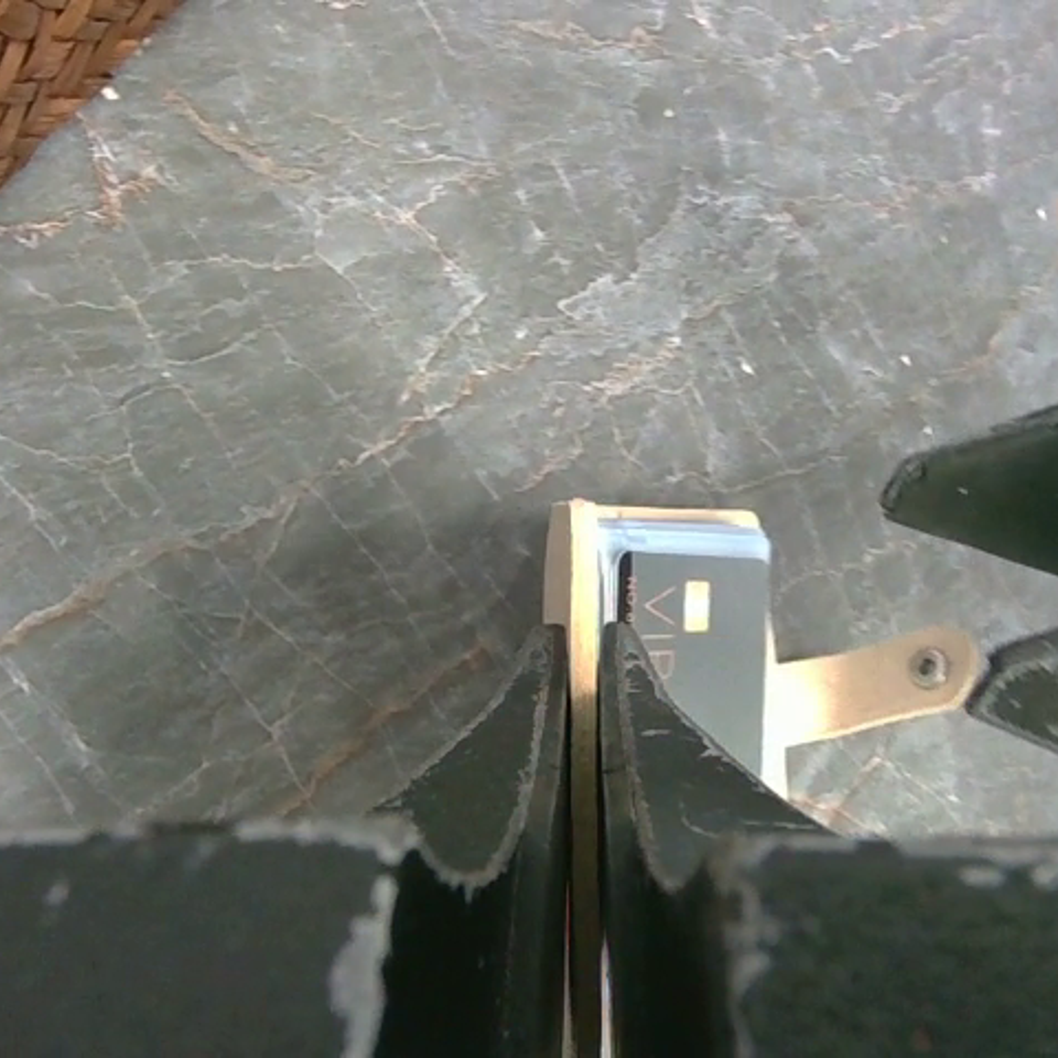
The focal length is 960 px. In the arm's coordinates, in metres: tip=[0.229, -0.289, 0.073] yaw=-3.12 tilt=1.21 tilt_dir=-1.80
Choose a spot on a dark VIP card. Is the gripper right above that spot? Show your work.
Dark VIP card: pixel (691, 596)
Going straight down, the gripper lands at: (426, 684)
Offset right in the image: about 0.047 m
Offset up in the image: about 0.018 m
Image right, in the arm's axes = (cos(yaw), sin(yaw)) = (cos(-3.12), sin(-3.12)) = (-1.000, -0.022)
Image up, in the arm's axes = (-sin(yaw), cos(yaw)) = (0.022, -1.000)
Move = offset right * image right + offset up * image up = 0.047 * (-1.000, -0.022) + 0.018 * (0.022, -1.000) = (-0.047, -0.019) m
Goal = tip + move = (0.229, -0.289) + (-0.047, -0.019) = (0.182, -0.308) m
Length of the move = sqrt((-0.047)^2 + (-0.019)^2) = 0.051 m
Lined up (within 0.02 m)? 0.051 >= 0.02, so no
